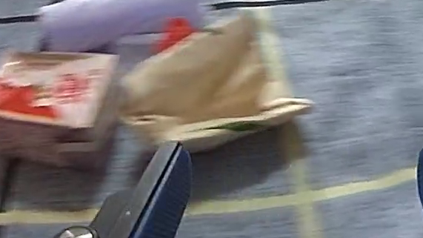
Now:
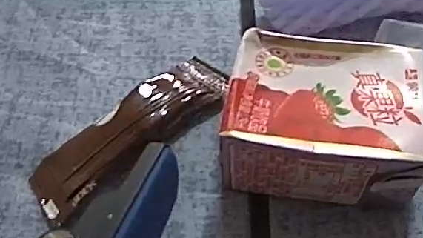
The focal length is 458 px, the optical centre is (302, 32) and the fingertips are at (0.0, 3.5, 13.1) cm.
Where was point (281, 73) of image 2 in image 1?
[18, 75]
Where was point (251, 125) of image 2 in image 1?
out of view
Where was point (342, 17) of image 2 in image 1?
[99, 39]
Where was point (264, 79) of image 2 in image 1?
[7, 79]
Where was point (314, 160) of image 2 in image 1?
[15, 125]
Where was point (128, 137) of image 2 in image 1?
out of view
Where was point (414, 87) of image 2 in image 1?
[94, 80]
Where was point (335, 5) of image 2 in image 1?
[91, 31]
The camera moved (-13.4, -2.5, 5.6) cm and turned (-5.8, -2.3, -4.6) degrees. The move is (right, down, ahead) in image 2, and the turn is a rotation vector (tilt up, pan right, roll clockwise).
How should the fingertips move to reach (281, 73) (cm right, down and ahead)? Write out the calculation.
Same point in image 1: (18, 75)
Lens distortion: too large to triangulate
Estimated depth ≈ 15.9 cm
Right of the camera = (x - centre x) × depth / focal length = (281 - 302) × 15.9 / 458 = -0.7 cm
Down from the camera = (y - centre y) × depth / focal length = (73 - 32) × 15.9 / 458 = 1.4 cm
From the fingertips = (right, down, depth) - fingertips = (-0.7, 1.4, 15.9) - (0.0, 3.5, 13.1) = (-0.7, -2.1, 2.8) cm
If I closed now, would that point be between the fingertips? no
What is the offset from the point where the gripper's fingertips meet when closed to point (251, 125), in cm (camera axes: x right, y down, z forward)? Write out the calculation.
Same point in image 1: out of view, so can't triangulate
Estimated depth ≈ 13.9 cm
Right of the camera = (x - centre x) × depth / focal length = (251 - 302) × 13.9 / 458 = -1.5 cm
Down from the camera = (y - centre y) × depth / focal length = (125 - 32) × 13.9 / 458 = 2.8 cm
From the fingertips = (right, down, depth) - fingertips = (-1.5, 2.8, 13.9) - (0.0, 3.5, 13.1) = (-1.5, -0.7, 0.8) cm
If I closed now, would that point be between the fingertips? maybe
